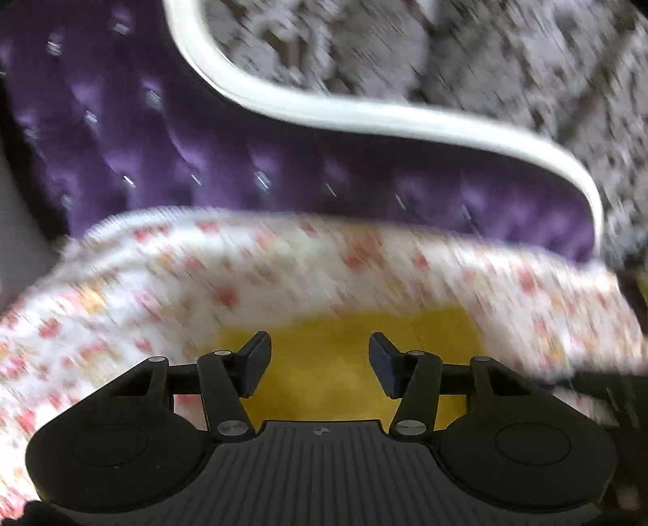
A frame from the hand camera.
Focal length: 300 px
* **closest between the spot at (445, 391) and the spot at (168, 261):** The spot at (445, 391).
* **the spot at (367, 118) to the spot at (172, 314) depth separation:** 107 mm.
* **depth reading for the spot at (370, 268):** 314 mm.
